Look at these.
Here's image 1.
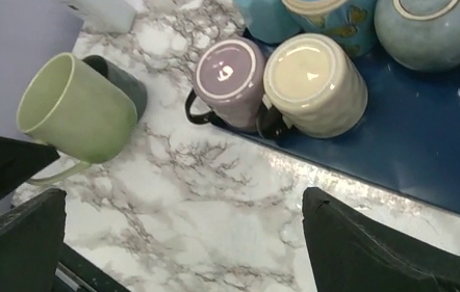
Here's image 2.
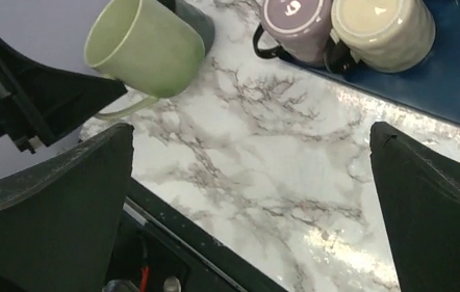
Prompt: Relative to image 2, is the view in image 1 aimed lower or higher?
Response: higher

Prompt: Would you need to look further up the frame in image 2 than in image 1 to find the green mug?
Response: yes

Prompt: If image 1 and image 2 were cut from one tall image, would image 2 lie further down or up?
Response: down

